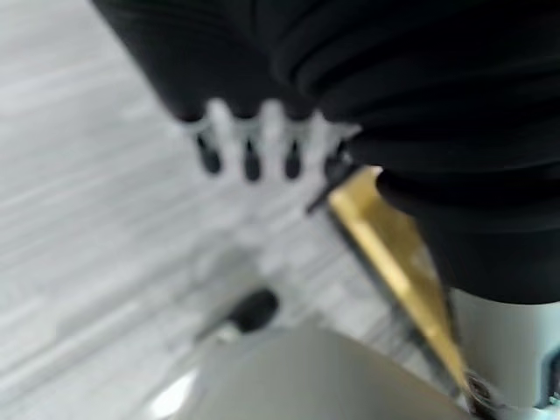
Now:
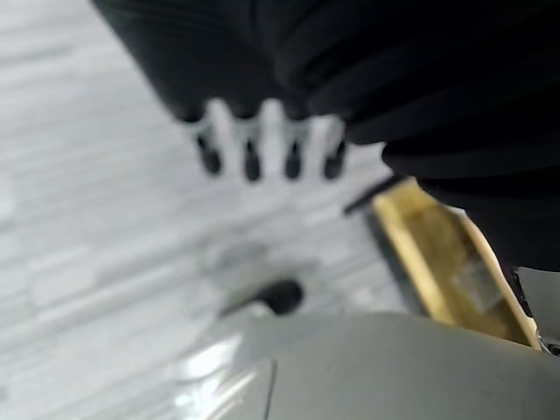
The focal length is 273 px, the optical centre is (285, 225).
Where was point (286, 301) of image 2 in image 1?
[260, 313]
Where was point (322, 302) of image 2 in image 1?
[298, 305]
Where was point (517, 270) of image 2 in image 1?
moved
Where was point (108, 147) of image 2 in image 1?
[46, 188]
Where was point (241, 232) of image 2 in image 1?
[205, 251]
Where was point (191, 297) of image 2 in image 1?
[163, 328]
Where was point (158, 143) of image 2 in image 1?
[101, 175]
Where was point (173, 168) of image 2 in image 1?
[122, 199]
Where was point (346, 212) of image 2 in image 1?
[308, 211]
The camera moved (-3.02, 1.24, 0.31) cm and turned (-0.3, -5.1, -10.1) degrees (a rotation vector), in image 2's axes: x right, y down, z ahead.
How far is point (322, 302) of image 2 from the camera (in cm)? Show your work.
Match in image 1: (298, 305)
Lens distortion: small
With the camera's turn undone = (298, 305) rotated by (0.3, 5.1, 10.1) degrees = (308, 307)
Shift in x = 308 - 322 = -14 px
Pixels from centre = 308 - 285 = 23 px
Depth = (focal length * move right - pixels from centre * move ahead) / shift = (273 * (-3.02) - 23 * 0.31) / (-14) = (-824.46 - 7.13) / (-14) = -831.59 / (-14) = 59.4 cm
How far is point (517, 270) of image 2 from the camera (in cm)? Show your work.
Match in image 1: it moved, so can't triangulate
Depth by eye ≈ 14.7 cm
